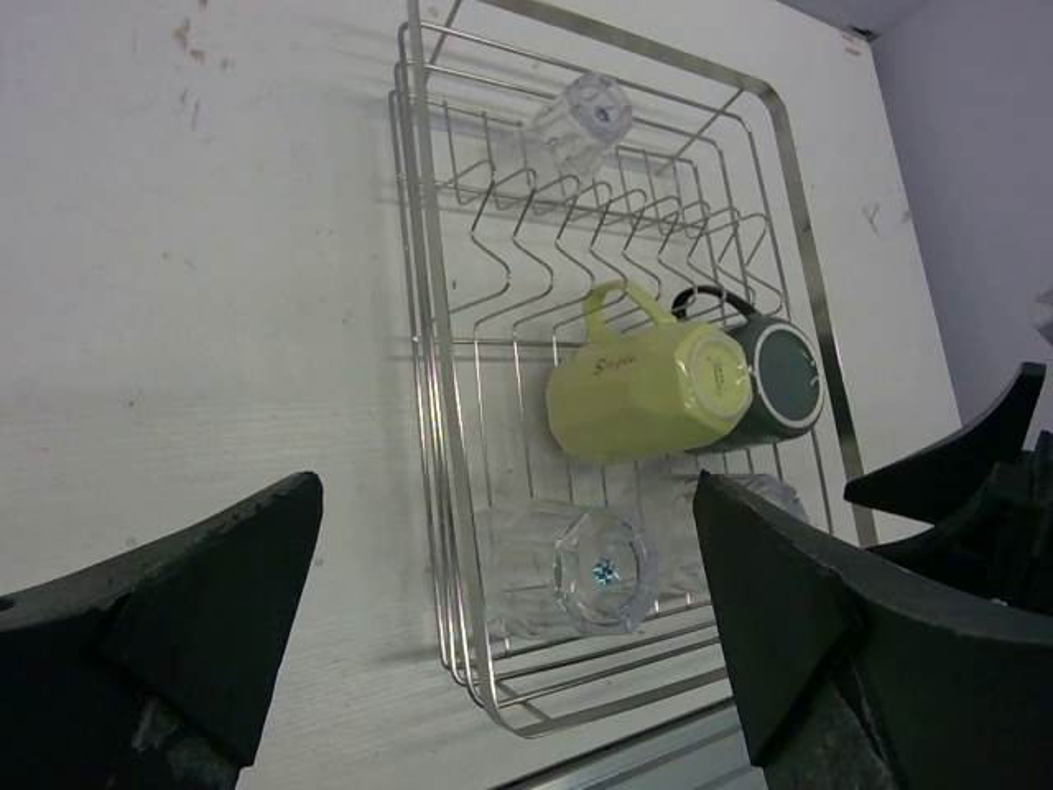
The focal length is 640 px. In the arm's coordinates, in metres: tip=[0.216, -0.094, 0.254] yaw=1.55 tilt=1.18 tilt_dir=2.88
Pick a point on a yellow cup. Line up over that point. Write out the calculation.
Yellow cup: at (649, 394)
Where the gripper would land: (292, 549)
Offset right in the picture: about 0.157 m
Offset up in the picture: about 0.082 m
Picture right, in the arm's axes = (cos(yaw), sin(yaw)) = (cos(1.55), sin(1.55)) = (0.021, 1.000)
Picture up, in the arm's axes = (-sin(yaw), cos(yaw)) = (-1.000, 0.021)
Move = offset right * picture right + offset up * picture up = 0.157 * (0.021, 1.000) + 0.082 * (-1.000, 0.021) = (-0.079, 0.159) m
Target = tip + move = (0.216, -0.094) + (-0.079, 0.159) = (0.137, 0.065) m
Length of the move = sqrt((-0.079)^2 + 0.159^2) = 0.178 m
Lined up already (within 0.02 m)? 0.178 >= 0.02, so no
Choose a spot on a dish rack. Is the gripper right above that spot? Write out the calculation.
Dish rack: at (510, 239)
Where the gripper would land: (292, 549)
Offset right in the picture: about 0.130 m
Offset up in the picture: about 0.227 m
Picture right, in the arm's axes = (cos(yaw), sin(yaw)) = (cos(1.55), sin(1.55)) = (0.021, 1.000)
Picture up, in the arm's axes = (-sin(yaw), cos(yaw)) = (-1.000, 0.021)
Move = offset right * picture right + offset up * picture up = 0.130 * (0.021, 1.000) + 0.227 * (-1.000, 0.021) = (-0.224, 0.135) m
Target = tip + move = (0.216, -0.094) + (-0.224, 0.135) = (-0.008, 0.041) m
Length of the move = sqrt((-0.224)^2 + 0.135^2) = 0.262 m
Lined up (within 0.02 m)? 0.262 >= 0.02, so no
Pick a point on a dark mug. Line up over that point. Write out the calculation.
Dark mug: at (780, 354)
Where the gripper would land: (292, 549)
Offset right in the picture: about 0.272 m
Offset up in the picture: about 0.128 m
Picture right, in the arm's axes = (cos(yaw), sin(yaw)) = (cos(1.55), sin(1.55)) = (0.021, 1.000)
Picture up, in the arm's axes = (-sin(yaw), cos(yaw)) = (-1.000, 0.021)
Move = offset right * picture right + offset up * picture up = 0.272 * (0.021, 1.000) + 0.128 * (-1.000, 0.021) = (-0.122, 0.275) m
Target = tip + move = (0.216, -0.094) + (-0.122, 0.275) = (0.094, 0.181) m
Length of the move = sqrt((-0.122)^2 + 0.275^2) = 0.301 m
Lined up already (within 0.02 m)? 0.301 >= 0.02, so no
